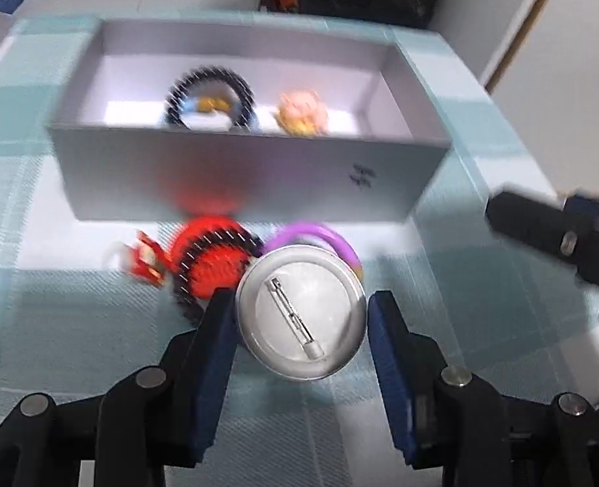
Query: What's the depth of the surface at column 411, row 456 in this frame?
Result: 6.9 cm or so.
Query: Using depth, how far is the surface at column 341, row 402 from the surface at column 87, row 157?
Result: Around 14.9 cm.
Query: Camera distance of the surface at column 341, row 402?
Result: Estimated at 16.3 cm.
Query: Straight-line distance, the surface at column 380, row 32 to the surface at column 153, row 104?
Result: That's roughly 24.9 cm.
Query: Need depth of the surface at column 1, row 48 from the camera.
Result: Approximately 23.5 cm.
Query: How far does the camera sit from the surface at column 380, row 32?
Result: 35.7 cm.
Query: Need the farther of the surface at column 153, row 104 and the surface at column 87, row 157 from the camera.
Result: The surface at column 153, row 104 is the farther one.
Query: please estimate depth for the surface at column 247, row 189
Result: It's about 17.9 cm away.
